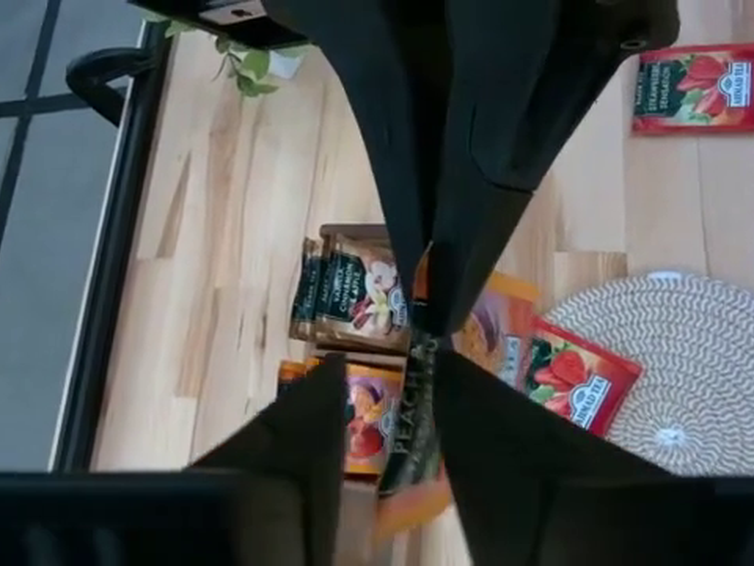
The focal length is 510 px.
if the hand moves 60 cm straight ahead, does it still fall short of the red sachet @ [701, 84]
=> Nope
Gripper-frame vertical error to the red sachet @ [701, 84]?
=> Up: 6.8 cm
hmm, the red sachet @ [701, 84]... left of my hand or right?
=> Right
